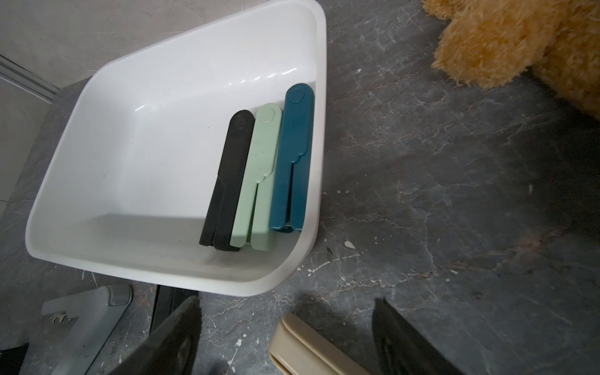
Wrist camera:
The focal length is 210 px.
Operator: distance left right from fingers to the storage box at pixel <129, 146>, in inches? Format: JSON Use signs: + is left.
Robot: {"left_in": 9.8}
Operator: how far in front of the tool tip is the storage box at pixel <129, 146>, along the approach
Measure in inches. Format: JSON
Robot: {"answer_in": 10.0}
